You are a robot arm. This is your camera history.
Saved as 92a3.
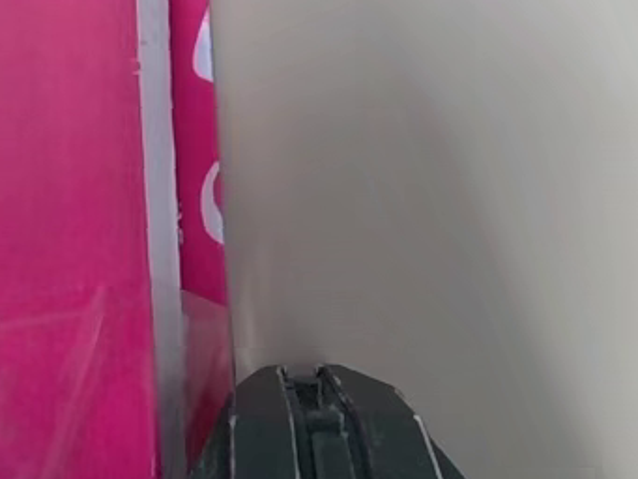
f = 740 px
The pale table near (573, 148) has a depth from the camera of 10.3 centimeters.
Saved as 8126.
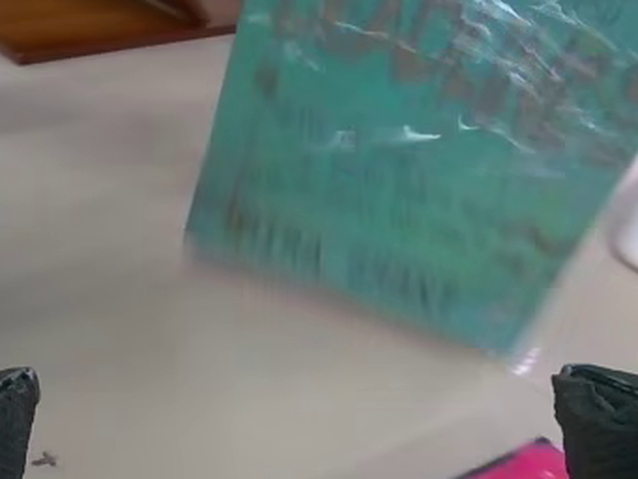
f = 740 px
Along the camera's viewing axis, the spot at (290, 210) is 30.5 centimeters out.
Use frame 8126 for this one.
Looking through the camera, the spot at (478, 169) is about 29.0 centimeters away.
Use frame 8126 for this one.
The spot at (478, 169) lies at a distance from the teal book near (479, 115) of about 2.0 centimeters.
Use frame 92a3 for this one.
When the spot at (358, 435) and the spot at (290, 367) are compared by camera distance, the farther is the spot at (290, 367).
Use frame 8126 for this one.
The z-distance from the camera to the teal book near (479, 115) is 28.4 centimeters.
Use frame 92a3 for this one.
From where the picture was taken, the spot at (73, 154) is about 9.3 centimeters away.
